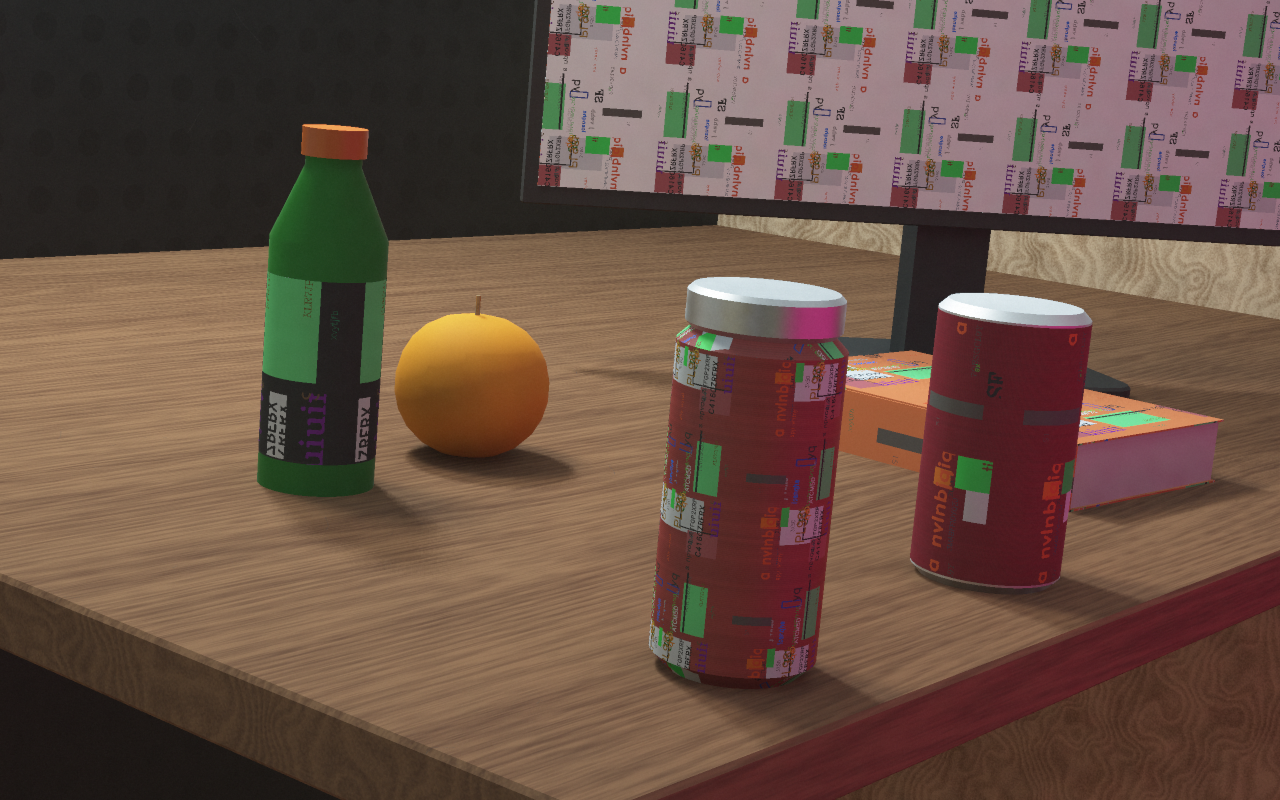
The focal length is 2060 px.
Tell me how far it is between the monitor @ (917, 123) and the bottle @ (324, 325). Answer in a sentence. The distance of the monitor @ (917, 123) from the bottle @ (324, 325) is about 57.9 cm.
What distance is the can @ (1000, 442) from the camera at? Answer in a sentence. The can @ (1000, 442) is at a depth of 86.8 cm.
please estimate depth for the bottle @ (324, 325)
Answer in a sentence. The depth of the bottle @ (324, 325) is 93.3 cm.
Give an estimate of the distance between the can @ (1000, 442) and the jar @ (749, 481). Answer in a sentence. Taking depth into account, the can @ (1000, 442) and the jar @ (749, 481) are 19.4 cm apart.
Is the spot at (20, 694) nearer the camera than the spot at (386, 383), or is it the reverse? Answer in a sentence. In the comparison between the spot at (20, 694) and the spot at (386, 383), the closer to the camera is the spot at (386, 383).
Checking: how far is the jar @ (749, 481) from my camera right now? Answer in a sentence. The distance between the lens and the jar @ (749, 481) is 71.1 cm.
How far away from the viewer does the spot at (332, 432) sit? Answer in a sentence. The distance between the lens and the spot at (332, 432) is 94.4 cm.
Estimate depth: the spot at (1079, 525). Answer in a sentence. The spot at (1079, 525) lies at roughly 102.2 cm from the camera.
